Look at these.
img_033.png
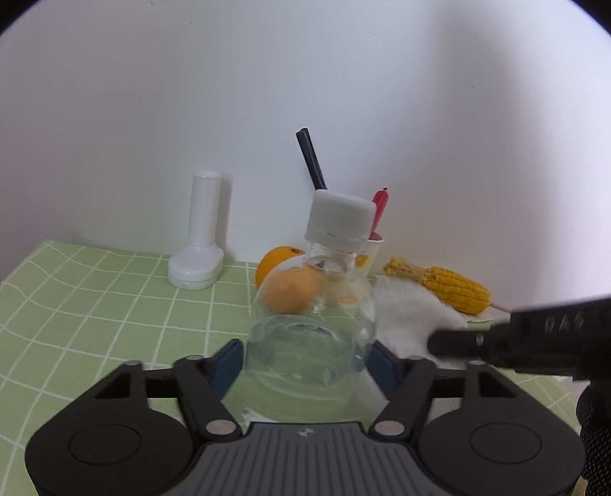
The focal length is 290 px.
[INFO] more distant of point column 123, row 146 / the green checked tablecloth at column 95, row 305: Point column 123, row 146.
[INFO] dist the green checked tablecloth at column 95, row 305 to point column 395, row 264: 40.5 centimeters.
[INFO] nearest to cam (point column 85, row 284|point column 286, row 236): Point column 85, row 284.
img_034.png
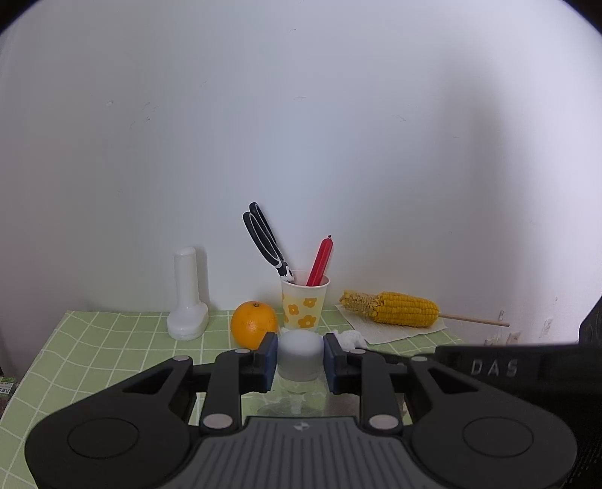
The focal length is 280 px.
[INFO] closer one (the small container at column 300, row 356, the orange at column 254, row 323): The small container.
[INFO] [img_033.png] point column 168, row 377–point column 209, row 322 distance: 19.4 centimeters.
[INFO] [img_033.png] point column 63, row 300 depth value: 23.2 centimeters.
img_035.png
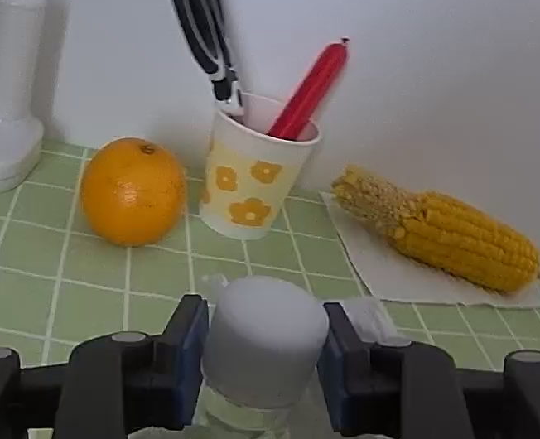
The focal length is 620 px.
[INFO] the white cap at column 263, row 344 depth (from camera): 12.2 centimeters.
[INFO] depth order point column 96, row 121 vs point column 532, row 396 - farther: Point column 96, row 121.
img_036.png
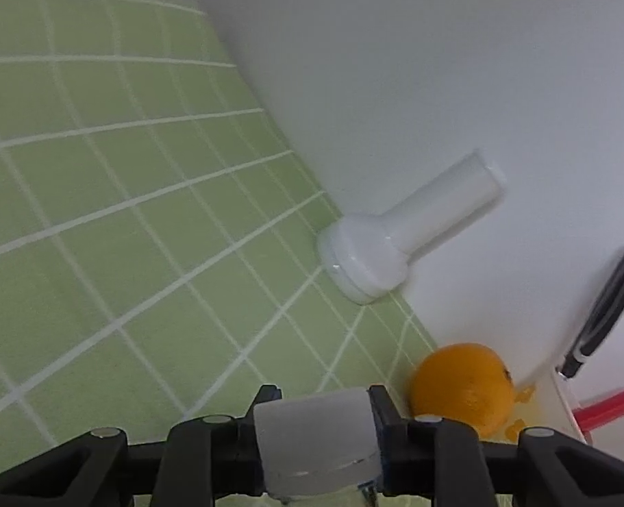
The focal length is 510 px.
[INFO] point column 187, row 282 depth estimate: 20.9 centimeters.
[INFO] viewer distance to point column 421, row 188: 33.8 centimeters.
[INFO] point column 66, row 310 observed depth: 15.2 centimeters.
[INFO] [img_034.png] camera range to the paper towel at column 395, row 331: 48.7 centimeters.
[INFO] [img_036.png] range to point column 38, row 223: 16.0 centimeters.
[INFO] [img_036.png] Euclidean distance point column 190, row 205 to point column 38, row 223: 9.0 centimeters.
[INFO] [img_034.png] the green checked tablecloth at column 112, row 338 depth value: 38.5 centimeters.
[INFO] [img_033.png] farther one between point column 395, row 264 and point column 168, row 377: Point column 395, row 264.
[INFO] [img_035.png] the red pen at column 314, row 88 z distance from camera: 41.6 centimeters.
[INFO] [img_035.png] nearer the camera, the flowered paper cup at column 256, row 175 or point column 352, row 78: The flowered paper cup at column 256, row 175.
